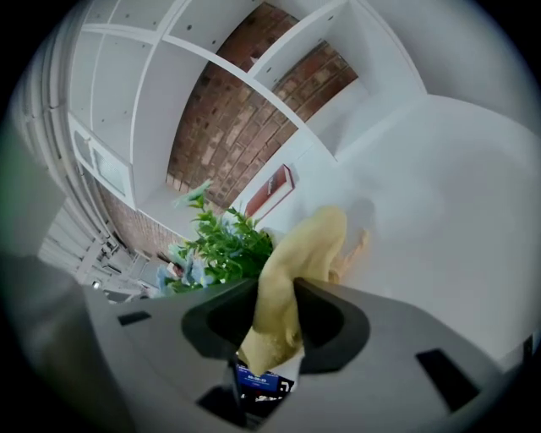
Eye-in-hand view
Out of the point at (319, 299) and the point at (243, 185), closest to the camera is the point at (319, 299).
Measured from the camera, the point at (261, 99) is 40 centimetres away.
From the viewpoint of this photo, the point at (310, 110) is 42 centimetres away.
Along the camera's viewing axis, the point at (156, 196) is 56 centimetres out.
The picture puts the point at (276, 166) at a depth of 53 centimetres.
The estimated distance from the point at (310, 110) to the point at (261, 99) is 20 centimetres.
